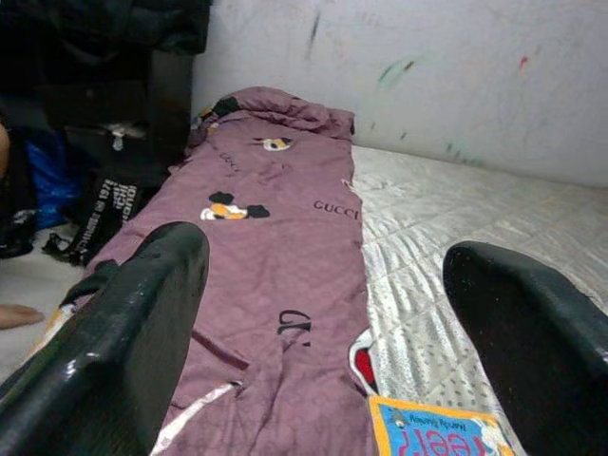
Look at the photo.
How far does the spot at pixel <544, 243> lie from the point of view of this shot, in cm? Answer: About 91.8 cm.
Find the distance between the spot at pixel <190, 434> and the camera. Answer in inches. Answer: 11.6 in from the camera.
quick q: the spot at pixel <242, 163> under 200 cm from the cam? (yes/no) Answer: Yes
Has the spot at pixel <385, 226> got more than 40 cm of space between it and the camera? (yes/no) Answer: Yes
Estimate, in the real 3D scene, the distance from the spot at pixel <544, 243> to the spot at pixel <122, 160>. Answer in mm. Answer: The distance is about 1150 mm.
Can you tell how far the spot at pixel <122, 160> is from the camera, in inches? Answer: Depth: 44.1 in.
